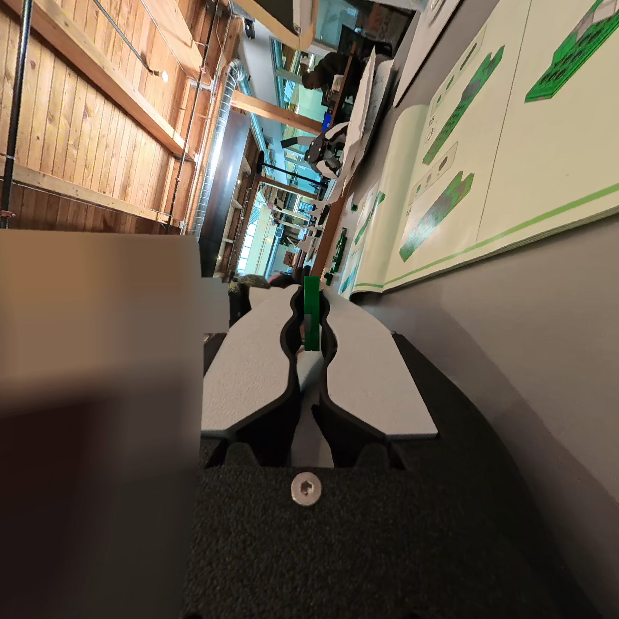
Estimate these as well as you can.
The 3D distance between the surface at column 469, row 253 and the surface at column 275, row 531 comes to 12 cm.
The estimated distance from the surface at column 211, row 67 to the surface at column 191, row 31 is 47 cm.
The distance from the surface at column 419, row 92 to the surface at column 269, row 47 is 667 cm.
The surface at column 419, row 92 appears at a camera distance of 29 cm.
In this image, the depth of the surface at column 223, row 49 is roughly 450 cm.
